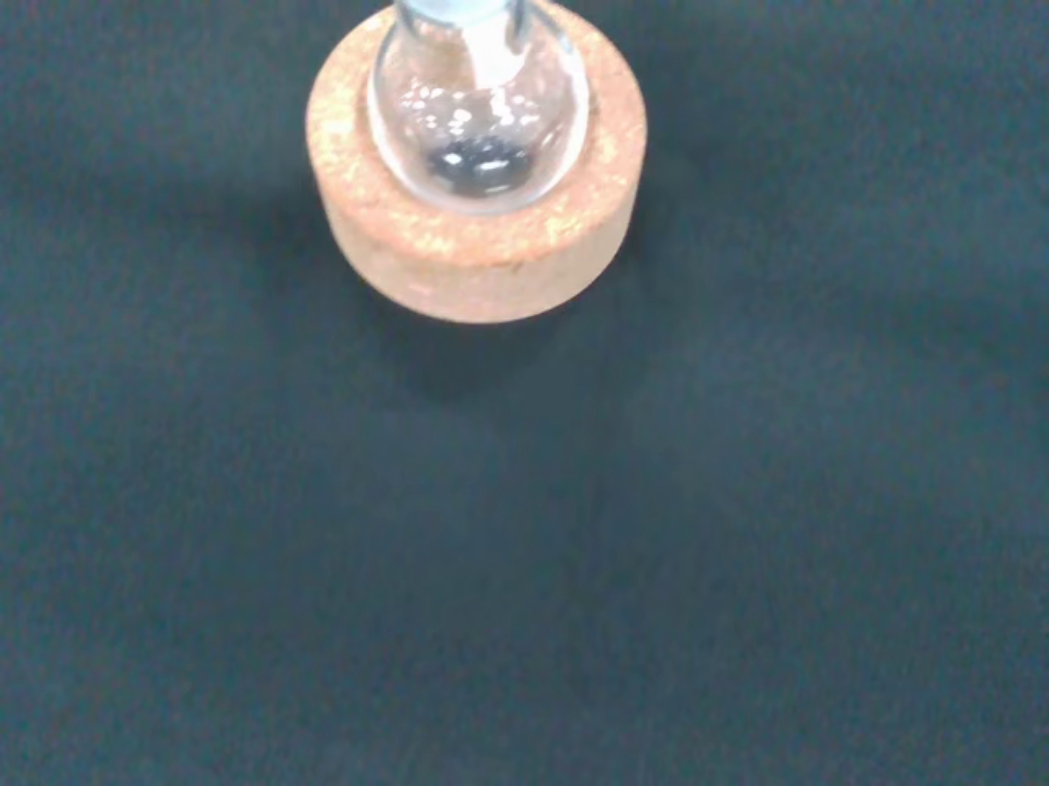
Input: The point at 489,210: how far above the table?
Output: It's 3.0 cm up.
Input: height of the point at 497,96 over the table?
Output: Its height is 4.5 cm.
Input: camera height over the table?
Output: It's 21.2 cm up.
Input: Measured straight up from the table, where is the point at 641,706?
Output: Its height is 0.0 cm.
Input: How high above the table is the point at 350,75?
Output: It's 3.1 cm up.
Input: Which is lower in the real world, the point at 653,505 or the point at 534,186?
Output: It's the point at 653,505.
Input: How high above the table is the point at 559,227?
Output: Its height is 2.9 cm.
